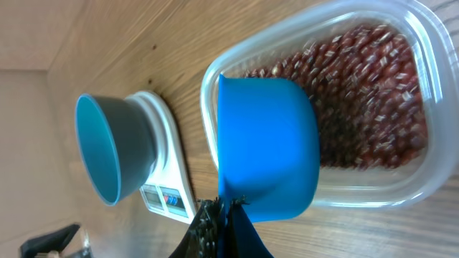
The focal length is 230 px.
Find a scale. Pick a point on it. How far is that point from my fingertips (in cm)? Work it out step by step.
Where the fingertips would meet: at (227, 213), depth ≈ 9.5 cm
Scale: at (166, 189), depth ≈ 38.3 cm
Forward = object depth − fingertip depth = 38.3 − 9.5 = 28.8 cm
Right of the fingertips ≈ -10.0 cm
Down from the fingertips ≈ 6.7 cm
Distance = √(forward² + right² + down²) = √(28.8² + (-10.0)² + 6.7²) = 31.2 cm
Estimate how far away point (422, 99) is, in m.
0.124
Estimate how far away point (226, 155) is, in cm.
10.1
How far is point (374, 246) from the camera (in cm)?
19.5
